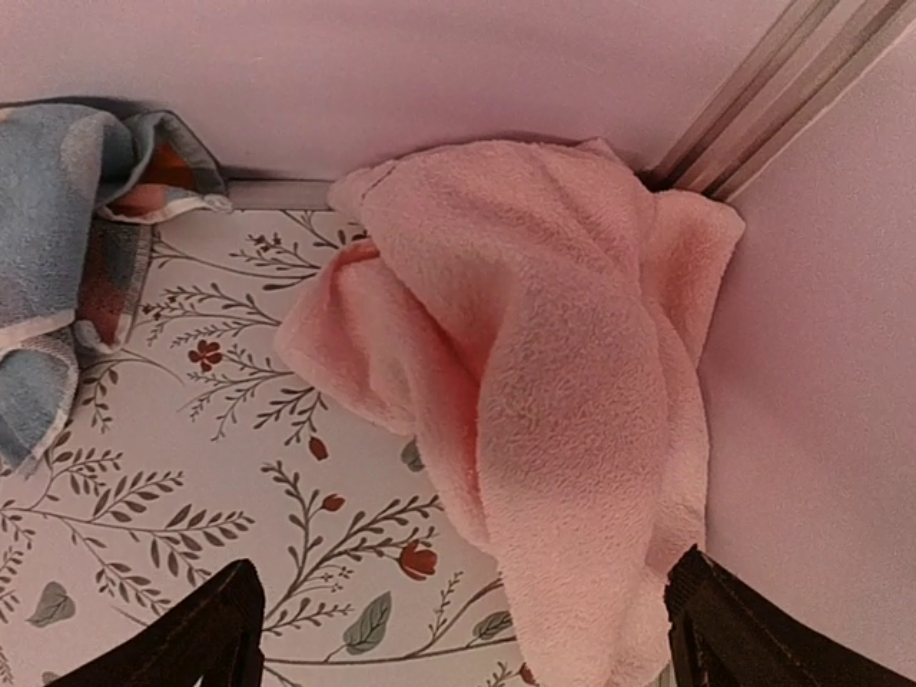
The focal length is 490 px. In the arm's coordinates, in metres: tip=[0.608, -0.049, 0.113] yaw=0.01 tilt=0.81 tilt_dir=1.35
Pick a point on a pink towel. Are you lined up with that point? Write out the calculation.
Pink towel: pixel (517, 321)
Spot straight below the gripper: (410, 551)
Offset right in the picture ≈ 0.029 m
Offset up in the picture ≈ 0.078 m
Picture right, in the arm's axes = (cos(yaw), sin(yaw)) = (cos(0.01), sin(0.01)) = (1.000, 0.010)
Picture up, in the arm's axes = (-sin(yaw), cos(yaw)) = (-0.010, 1.000)
Move = offset right * picture right + offset up * picture up = 0.029 * (1.000, 0.010) + 0.078 * (-0.010, 1.000) = (0.028, 0.078) m
Target = tip + move = (0.608, -0.049) + (0.028, 0.078) = (0.636, 0.029) m
Length of the move = sqrt(0.028^2 + 0.078^2) = 0.083 m
Lined up (within 0.02 m)? 0.083 >= 0.02, so no
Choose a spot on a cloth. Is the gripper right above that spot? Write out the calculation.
Cloth: pixel (88, 175)
Spot straight below the gripper: (410, 551)
Offset right in the picture ≈ -0.144 m
Offset up in the picture ≈ 0.136 m
Picture right, in the arm's axes = (cos(yaw), sin(yaw)) = (cos(0.01), sin(0.01)) = (1.000, 0.010)
Picture up, in the arm's axes = (-sin(yaw), cos(yaw)) = (-0.010, 1.000)
Move = offset right * picture right + offset up * picture up = -0.144 * (1.000, 0.010) + 0.136 * (-0.010, 1.000) = (-0.145, 0.135) m
Target = tip + move = (0.608, -0.049) + (-0.145, 0.135) = (0.463, 0.086) m
Length of the move = sqrt((-0.145)^2 + 0.135^2) = 0.198 m
Lined up (within 0.02 m)? 0.198 >= 0.02, so no
